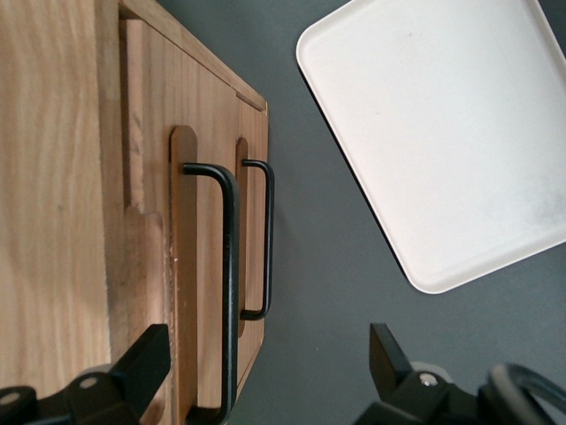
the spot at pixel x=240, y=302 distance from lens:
0.35 m.
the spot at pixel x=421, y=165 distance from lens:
0.43 m.
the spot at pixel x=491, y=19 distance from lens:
0.40 m.
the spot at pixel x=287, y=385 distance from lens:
0.51 m.
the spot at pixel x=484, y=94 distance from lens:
0.41 m.
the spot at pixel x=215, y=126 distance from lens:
0.25 m.
